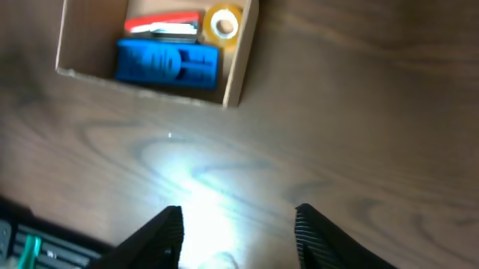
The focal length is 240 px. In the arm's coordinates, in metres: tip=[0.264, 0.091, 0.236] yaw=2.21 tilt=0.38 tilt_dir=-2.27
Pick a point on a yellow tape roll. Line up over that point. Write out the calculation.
Yellow tape roll: pixel (228, 38)
Where the gripper would land: (254, 148)
Gap right in the picture ≈ -0.036 m
Gap up in the picture ≈ 0.150 m
Picture right, in the arm's axes = (cos(yaw), sin(yaw)) = (cos(2.21), sin(2.21)) = (-0.597, 0.803)
Picture up, in the arm's axes = (-sin(yaw), cos(yaw)) = (-0.803, -0.597)
Move = gap right * picture right + gap up * picture up = -0.036 * (-0.597, 0.803) + 0.150 * (-0.803, -0.597) = (-0.099, -0.118) m
Goal = tip + move = (0.264, 0.091) + (-0.099, -0.118) = (0.165, -0.027) m
Length of the move = sqrt((-0.099)^2 + (-0.118)^2) = 0.154 m
Already lined up (within 0.02 m)? 0.154 >= 0.02, so no
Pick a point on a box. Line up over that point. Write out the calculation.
Box: pixel (93, 18)
Where the gripper would land: (254, 148)
Gap right in the picture ≈ -0.190 m
Gap up in the picture ≈ 0.161 m
Picture right, in the arm's axes = (cos(yaw), sin(yaw)) = (cos(2.21), sin(2.21)) = (-0.597, 0.803)
Picture up, in the arm's axes = (-sin(yaw), cos(yaw)) = (-0.803, -0.597)
Move = gap right * picture right + gap up * picture up = -0.190 * (-0.597, 0.803) + 0.161 * (-0.803, -0.597) = (-0.016, -0.249) m
Goal = tip + move = (0.264, 0.091) + (-0.016, -0.249) = (0.248, -0.158) m
Length of the move = sqrt((-0.016)^2 + (-0.249)^2) = 0.250 m
Already lined up (within 0.02 m)? 0.250 >= 0.02, so no
